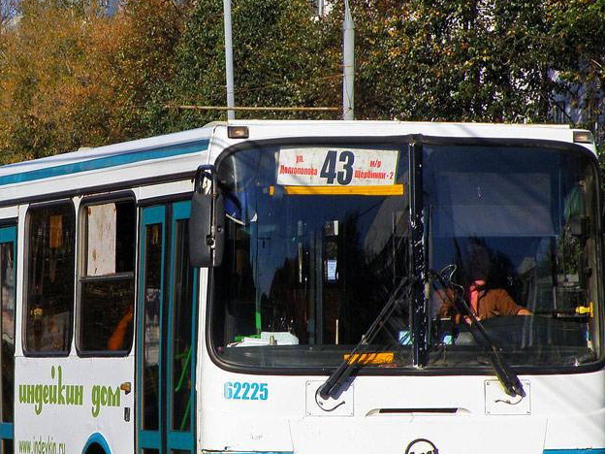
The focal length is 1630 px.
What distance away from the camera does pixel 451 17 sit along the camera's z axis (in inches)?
1500

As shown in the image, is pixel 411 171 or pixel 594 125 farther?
pixel 594 125

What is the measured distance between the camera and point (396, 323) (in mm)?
8609

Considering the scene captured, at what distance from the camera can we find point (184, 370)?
8821 mm

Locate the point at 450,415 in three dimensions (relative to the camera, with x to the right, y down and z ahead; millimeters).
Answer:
(782, 998, 8660)

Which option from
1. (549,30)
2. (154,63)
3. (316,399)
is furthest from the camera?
(154,63)

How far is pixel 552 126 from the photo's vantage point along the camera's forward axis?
30.8 ft

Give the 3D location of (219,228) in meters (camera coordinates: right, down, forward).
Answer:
(-0.43, 0.01, 8.47)

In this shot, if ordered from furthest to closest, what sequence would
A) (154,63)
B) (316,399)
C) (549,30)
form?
(154,63), (549,30), (316,399)

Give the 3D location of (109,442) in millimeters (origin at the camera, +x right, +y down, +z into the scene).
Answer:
(-1146, 1279, 9621)

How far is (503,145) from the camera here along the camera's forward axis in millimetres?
9071

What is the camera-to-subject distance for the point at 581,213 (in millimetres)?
9139

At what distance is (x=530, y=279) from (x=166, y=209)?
210 cm

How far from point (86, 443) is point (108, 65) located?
48.7 m

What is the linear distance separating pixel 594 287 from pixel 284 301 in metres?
1.80

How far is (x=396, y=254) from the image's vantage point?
28.4 feet

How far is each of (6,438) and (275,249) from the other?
10.9 ft

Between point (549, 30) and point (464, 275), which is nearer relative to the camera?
point (464, 275)

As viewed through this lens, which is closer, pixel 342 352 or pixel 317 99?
pixel 342 352

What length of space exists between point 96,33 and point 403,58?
24.5 m

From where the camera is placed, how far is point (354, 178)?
873 cm

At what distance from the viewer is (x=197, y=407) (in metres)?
8.54

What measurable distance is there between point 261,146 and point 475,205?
1211 millimetres
